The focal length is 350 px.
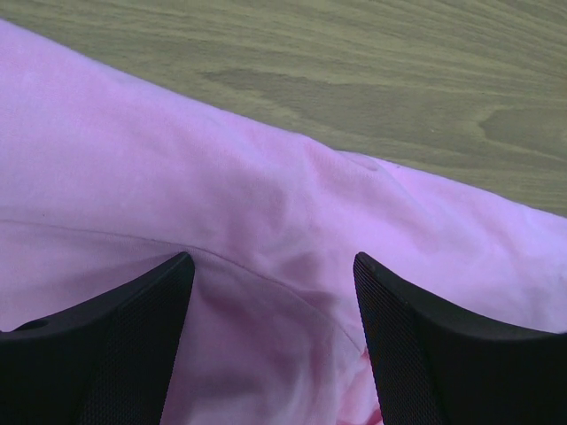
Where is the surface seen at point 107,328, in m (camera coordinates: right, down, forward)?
(-0.042, 0.026, 0.080)

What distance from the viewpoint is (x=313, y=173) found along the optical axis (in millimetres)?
170

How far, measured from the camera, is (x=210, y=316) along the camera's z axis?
15.0 cm

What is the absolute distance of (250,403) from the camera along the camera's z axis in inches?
6.08

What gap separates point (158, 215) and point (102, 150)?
0.032m

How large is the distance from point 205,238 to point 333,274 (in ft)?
0.216

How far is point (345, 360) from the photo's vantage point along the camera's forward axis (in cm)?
17.4

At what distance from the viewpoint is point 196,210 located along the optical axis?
0.146 m

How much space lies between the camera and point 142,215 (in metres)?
0.138

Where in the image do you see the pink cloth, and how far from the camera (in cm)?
(266, 204), 15.6 cm

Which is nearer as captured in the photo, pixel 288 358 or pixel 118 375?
pixel 118 375

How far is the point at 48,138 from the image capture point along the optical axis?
0.126 meters

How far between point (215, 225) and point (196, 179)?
2.1 centimetres

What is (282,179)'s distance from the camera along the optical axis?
0.525 ft

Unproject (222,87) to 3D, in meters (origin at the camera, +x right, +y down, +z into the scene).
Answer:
(-0.030, -0.061, 0.163)

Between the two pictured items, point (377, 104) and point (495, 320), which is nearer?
point (495, 320)

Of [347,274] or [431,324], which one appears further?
[347,274]

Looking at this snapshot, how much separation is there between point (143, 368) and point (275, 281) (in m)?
0.072
